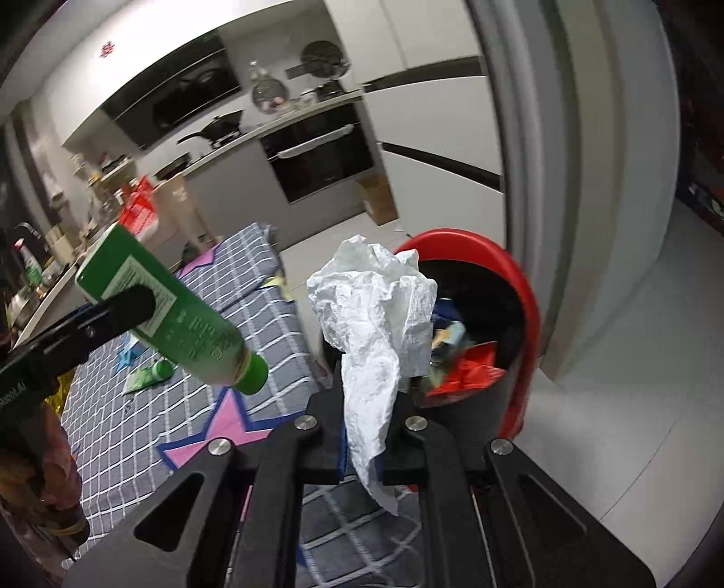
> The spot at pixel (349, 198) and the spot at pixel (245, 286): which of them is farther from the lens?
Probably the spot at pixel (349, 198).
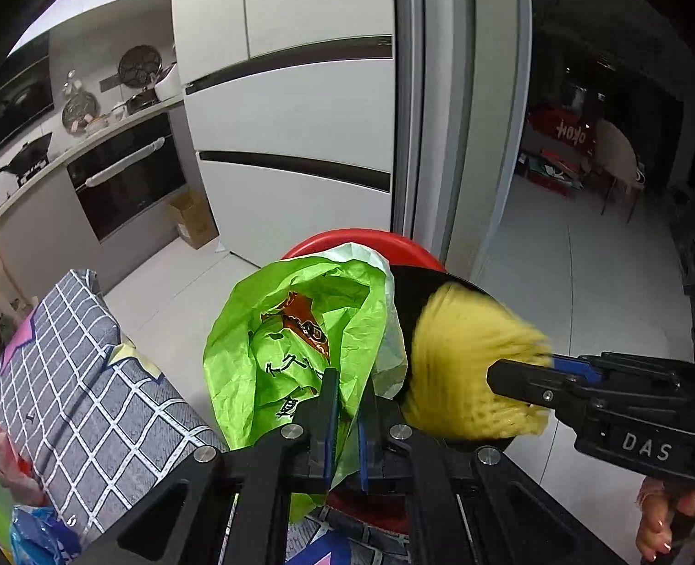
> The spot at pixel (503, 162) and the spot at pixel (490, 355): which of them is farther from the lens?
Probably the spot at pixel (503, 162).
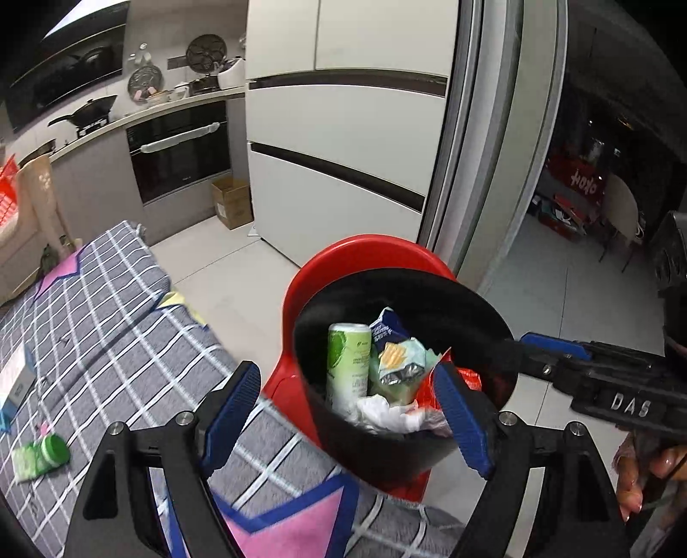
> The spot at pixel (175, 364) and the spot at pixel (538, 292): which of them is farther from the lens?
Probably the spot at pixel (538, 292).
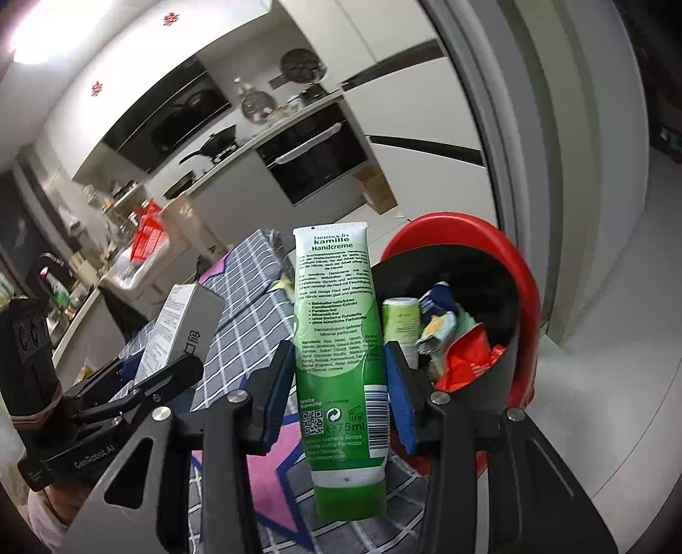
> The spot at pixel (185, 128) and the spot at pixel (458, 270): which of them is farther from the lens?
Probably the spot at pixel (185, 128).
